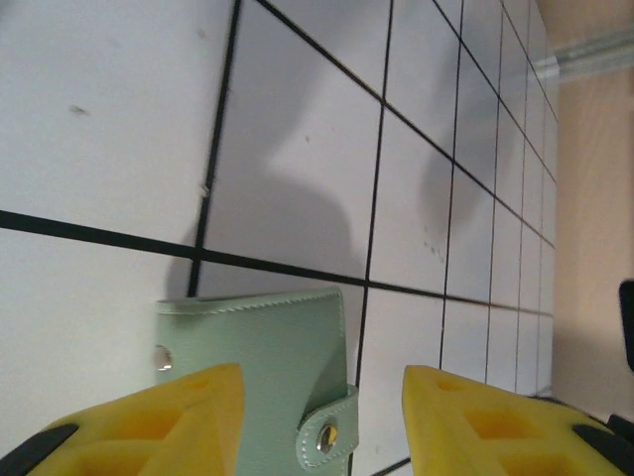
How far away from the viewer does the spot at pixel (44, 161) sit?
Around 3.8 in.
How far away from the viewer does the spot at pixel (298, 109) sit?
Around 6.5 in.
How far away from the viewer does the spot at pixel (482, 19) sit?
Around 13.6 in.
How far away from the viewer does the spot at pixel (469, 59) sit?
Around 12.6 in.
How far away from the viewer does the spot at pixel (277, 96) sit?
Around 6.1 in.
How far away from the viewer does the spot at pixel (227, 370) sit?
Around 3.4 in.
